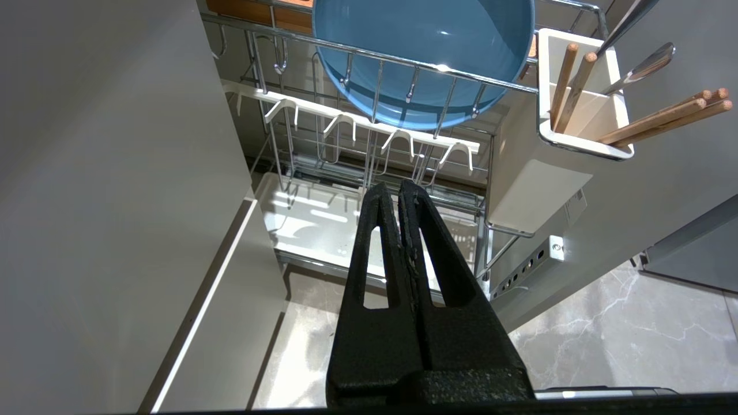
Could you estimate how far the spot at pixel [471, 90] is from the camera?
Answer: Roughly 15.6 inches.
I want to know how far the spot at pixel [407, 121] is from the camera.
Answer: Roughly 17.2 inches.
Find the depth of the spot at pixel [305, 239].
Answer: Roughly 29.3 inches.
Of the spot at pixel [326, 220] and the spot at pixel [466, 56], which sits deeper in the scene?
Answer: The spot at pixel [326, 220].
